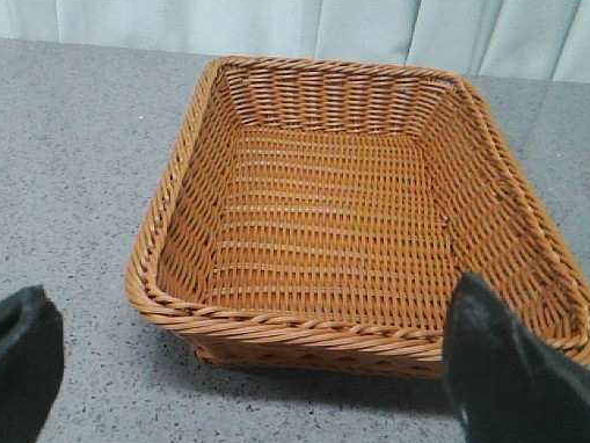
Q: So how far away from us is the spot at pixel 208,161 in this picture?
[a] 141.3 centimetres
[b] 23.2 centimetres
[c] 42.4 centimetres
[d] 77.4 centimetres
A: c
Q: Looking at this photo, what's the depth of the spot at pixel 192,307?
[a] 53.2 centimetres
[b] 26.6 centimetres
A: b
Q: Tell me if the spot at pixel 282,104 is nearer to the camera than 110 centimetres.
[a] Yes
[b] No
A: a
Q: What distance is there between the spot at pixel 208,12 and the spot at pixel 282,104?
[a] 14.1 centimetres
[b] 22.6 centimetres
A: b
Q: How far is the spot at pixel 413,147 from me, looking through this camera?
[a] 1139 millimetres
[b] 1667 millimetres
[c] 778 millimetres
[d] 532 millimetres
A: d
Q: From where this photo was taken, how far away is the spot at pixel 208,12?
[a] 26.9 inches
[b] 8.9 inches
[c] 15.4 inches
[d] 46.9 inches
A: a
